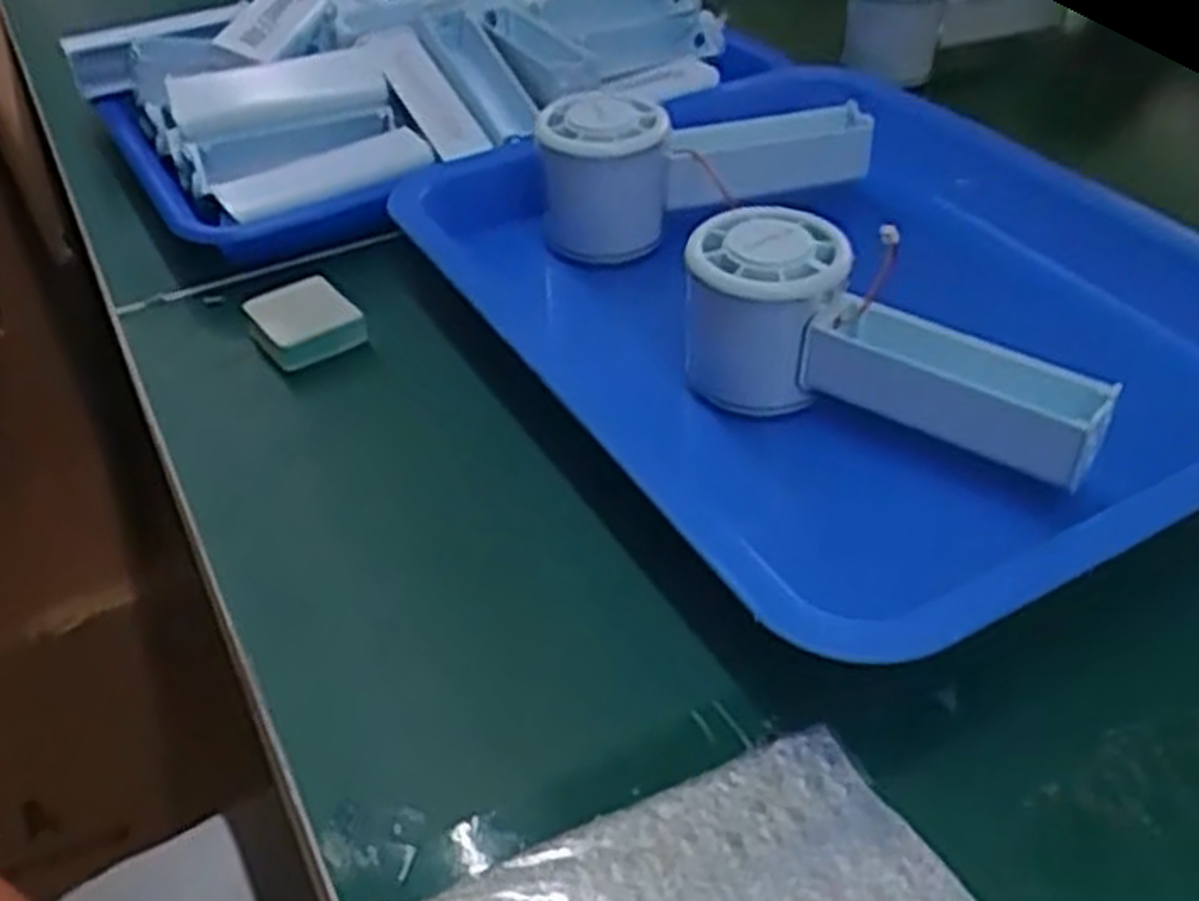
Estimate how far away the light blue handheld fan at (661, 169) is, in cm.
49.8
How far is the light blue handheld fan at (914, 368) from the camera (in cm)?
38.2
